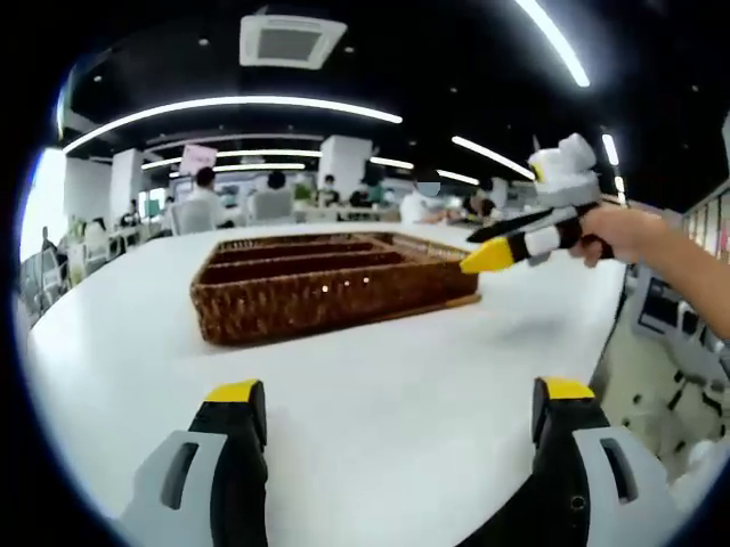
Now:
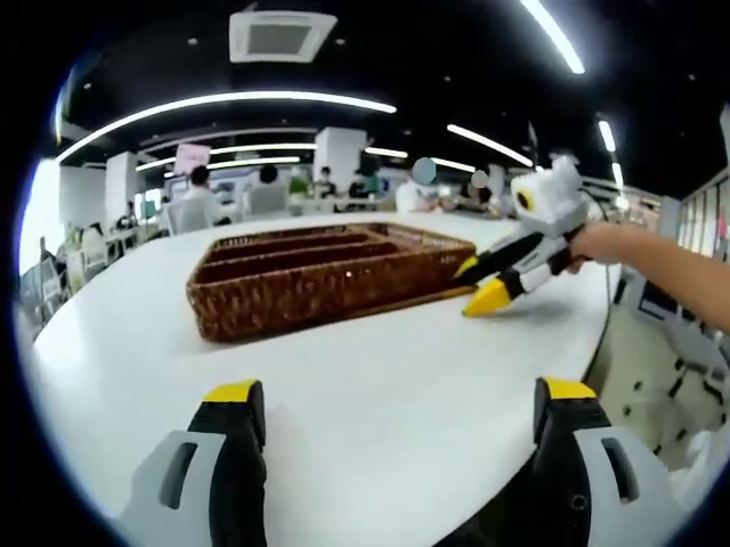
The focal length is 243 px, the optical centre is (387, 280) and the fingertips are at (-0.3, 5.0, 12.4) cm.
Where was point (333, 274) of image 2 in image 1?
[340, 280]
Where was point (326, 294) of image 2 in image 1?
[333, 301]
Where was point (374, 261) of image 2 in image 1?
[382, 269]
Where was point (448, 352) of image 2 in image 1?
[452, 362]
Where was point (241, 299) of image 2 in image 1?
[246, 302]
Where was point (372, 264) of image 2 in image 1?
[380, 273]
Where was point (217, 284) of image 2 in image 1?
[222, 285]
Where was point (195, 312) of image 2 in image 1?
[198, 314]
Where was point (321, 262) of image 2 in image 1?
[329, 269]
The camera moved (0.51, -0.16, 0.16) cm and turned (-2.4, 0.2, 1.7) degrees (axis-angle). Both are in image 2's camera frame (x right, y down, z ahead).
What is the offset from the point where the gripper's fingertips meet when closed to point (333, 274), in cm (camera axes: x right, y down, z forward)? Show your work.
In image 1: (340, 280)
Lens distortion: small
With the camera's turn undone = (340, 280) rotated by (2.4, -0.2, -1.7) degrees = (339, 271)
Disparity in x = 339 - 333 = 6 px, too small to triangulate
Estimated depth ≈ 20.9 cm
Right of the camera ≈ -4.8 cm
Down from the camera ≈ -0.6 cm
From the fingertips = (right, down, depth) - fingertips = (-4.8, -0.6, 20.9) - (-0.3, 5.0, 12.4) = (-4.5, -5.6, 8.5) cm
Between the fingers? no
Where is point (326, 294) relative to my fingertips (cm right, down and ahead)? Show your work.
In image 1: (333, 301)
Lens distortion: small
With the camera's turn undone = (333, 301) rotated by (2.4, -0.2, -1.7) degrees = (333, 292)
Disparity in x = 333 - 326 = 7 px, too small to triangulate
Estimated depth ≈ 21.1 cm
Right of the camera = (x - centre x) × depth / focal length = (326 - 387) × 21.1 / 243 = -5.3 cm
Down from the camera = (y - centre y) × depth / focal length = (294 - 280) × 21.1 / 243 = 1.2 cm
From the fingertips = (right, down, depth) - fingertips = (-5.3, 1.2, 21.1) - (-0.3, 5.0, 12.4) = (-5.0, -3.8, 8.7) cm
Between the fingers? no
